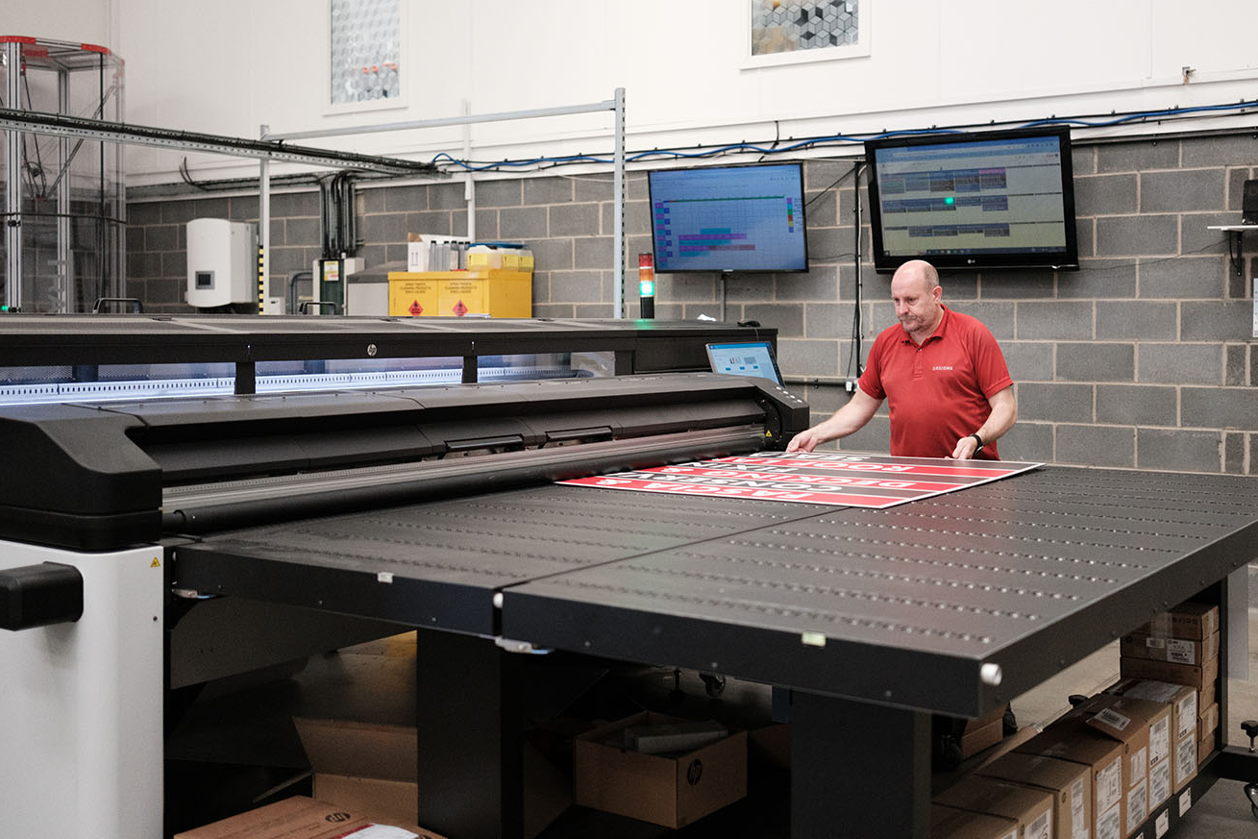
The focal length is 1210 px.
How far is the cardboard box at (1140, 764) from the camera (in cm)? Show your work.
Edge pixels: (1098, 694), (1144, 821)
True size ≈ 30.2 cm
Apparent size = sqrt((1144 - 1098)^2 + (821 - 694)^2) = 135 px
Distance from the camera = focal length * true size / apparent size = 1210 * 30.2 / 135 = 270.7 cm
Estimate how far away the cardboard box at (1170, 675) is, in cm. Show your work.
Edge pixels: (1120, 675), (1217, 678)
True size ≈ 24.9 cm
Apparent size = sqrt((1217 - 1120)^2 + (678 - 675)^2) = 97 px
Distance from the camera = focal length * true size / apparent size = 1210 * 24.9 / 97 = 310.6 cm
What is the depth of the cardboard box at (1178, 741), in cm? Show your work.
Edge pixels: (1121, 676), (1183, 786)
True size ≈ 30.9 cm
Apparent size = sqrt((1183 - 1121)^2 + (786 - 676)^2) = 126 px
Distance from the camera = focal length * true size / apparent size = 1210 * 30.9 / 126 = 296.7 cm
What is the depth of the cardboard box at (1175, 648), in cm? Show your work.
Edge pixels: (1120, 649), (1218, 648)
True size ≈ 25.2 cm
Apparent size = sqrt((1218 - 1120)^2 + (649 - 648)^2) = 98 px
Distance from the camera = focal length * true size / apparent size = 1210 * 25.2 / 98 = 311.1 cm
